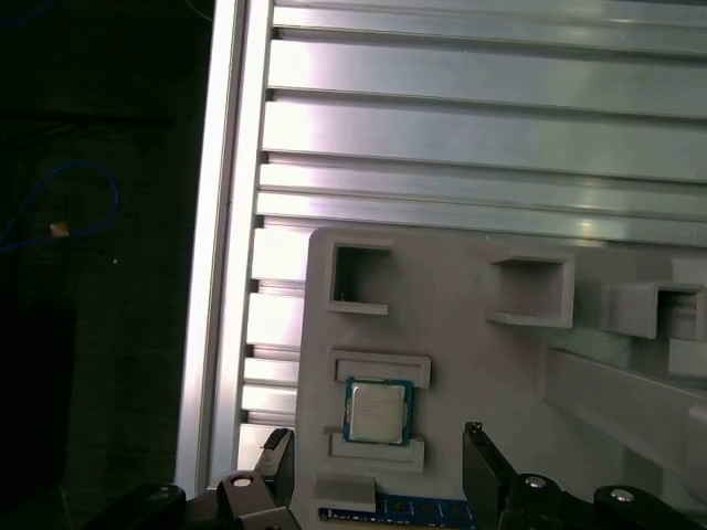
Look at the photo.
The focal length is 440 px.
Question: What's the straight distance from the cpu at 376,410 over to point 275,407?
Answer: 65 mm.

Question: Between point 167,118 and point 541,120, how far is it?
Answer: 1117 mm.

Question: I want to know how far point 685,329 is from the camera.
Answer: 227 mm.

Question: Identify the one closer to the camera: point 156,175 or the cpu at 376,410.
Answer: The cpu at 376,410.

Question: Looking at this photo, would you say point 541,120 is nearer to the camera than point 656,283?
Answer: No.

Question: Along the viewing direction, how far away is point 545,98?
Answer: 269 mm.

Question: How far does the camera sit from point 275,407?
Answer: 266 mm.

